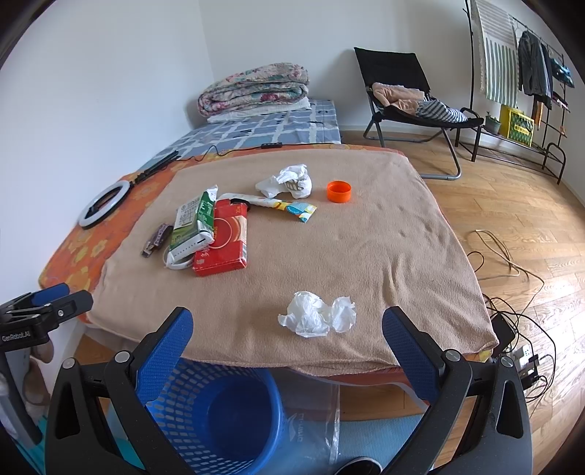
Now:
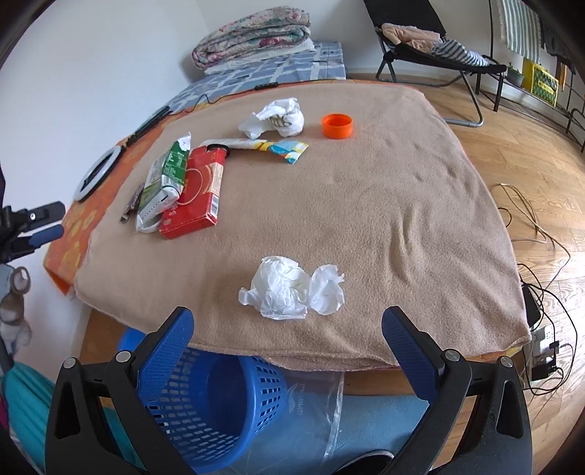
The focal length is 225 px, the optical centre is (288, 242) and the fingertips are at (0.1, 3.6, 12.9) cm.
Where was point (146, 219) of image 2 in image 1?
[178, 256]
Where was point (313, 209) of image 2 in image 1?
[325, 259]
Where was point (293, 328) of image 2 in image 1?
[317, 344]
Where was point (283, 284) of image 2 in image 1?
[313, 310]
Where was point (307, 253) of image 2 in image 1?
[323, 291]
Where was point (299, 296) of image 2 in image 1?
[324, 318]
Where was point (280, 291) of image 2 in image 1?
[312, 314]
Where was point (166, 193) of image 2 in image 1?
[203, 236]
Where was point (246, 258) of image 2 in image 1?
[275, 295]
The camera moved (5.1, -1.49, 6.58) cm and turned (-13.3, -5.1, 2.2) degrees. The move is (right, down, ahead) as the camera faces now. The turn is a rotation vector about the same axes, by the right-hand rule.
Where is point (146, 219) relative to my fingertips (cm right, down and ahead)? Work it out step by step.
Same point in image 1: (178, 256)
Lens distortion: too large to triangulate
Estimated depth ≈ 25.2 cm
Right of the camera ≈ -18.6 cm
Down from the camera ≈ -3.1 cm
Offset = (right, down, depth) - fingertips = (-18.6, -3.1, 25.2) - (0.1, 3.6, 12.9) = (-18.7, -6.7, 12.3) cm
Is that point where the fingertips would close? no
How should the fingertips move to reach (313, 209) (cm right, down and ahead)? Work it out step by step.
Same point in image 1: (325, 259)
Lens distortion: small
Corrected for the turn = (325, 259) rotated by (13.3, 5.1, -2.2) degrees = (346, 204)
Disparity in x = 346 - 313 = 33 px
Pixels from centre = 346 - 288 = 58 px
Depth = (focal length * move right - pixels from centre * move ahead) / disparity = (225 * 5.1 - 58 * 6.58) / 33 = (1147.5 - 381.64) / 33 = 765.86 / 33 = 23.2 cm
Right of the camera = (x - centre x) * depth / focal length = (313 - 288) * 23.2 / 225 = 2.6 cm
Down from the camera = (y - centre y) * depth / focal length = (209 - 242) * 23.2 / 225 = -3.4 cm
Offset = (right, down, depth) - fingertips = (2.6, -3.4, 23.2) - (0.1, 3.6, 12.9) = (2.5, -7.0, 10.3) cm
Is that point where the fingertips would close? no
